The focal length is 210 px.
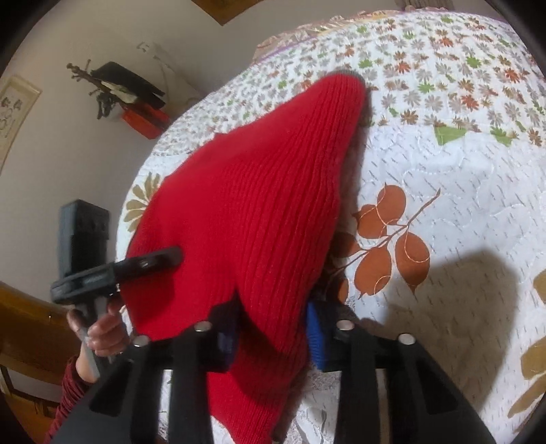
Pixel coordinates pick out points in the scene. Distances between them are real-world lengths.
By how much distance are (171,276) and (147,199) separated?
298 millimetres

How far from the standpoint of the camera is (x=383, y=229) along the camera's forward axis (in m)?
0.11

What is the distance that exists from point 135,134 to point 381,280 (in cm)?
226.4

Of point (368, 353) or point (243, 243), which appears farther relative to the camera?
point (243, 243)

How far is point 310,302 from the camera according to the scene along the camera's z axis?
0.10 m

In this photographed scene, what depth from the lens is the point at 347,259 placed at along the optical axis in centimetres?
12.3

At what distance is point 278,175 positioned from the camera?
10.3 cm

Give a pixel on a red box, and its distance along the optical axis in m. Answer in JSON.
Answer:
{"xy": [141, 120], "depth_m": 1.437}

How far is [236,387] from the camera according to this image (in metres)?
0.10

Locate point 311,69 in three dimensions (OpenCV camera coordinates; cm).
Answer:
(4.0, -17.0, 16.7)

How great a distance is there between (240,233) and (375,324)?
0.09 m

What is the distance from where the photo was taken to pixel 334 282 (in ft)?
0.41

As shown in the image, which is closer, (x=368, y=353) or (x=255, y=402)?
(x=368, y=353)

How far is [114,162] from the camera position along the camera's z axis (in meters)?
1.51

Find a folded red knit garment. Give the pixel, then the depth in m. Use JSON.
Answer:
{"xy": [259, 212], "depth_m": 0.101}

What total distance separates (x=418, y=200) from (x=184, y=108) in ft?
8.28

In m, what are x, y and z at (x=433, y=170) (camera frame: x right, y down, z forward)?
(0.094, -0.036, 0.092)

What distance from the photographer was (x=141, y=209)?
0.37 m

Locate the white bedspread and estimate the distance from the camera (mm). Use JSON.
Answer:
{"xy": [443, 191], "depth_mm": 87}
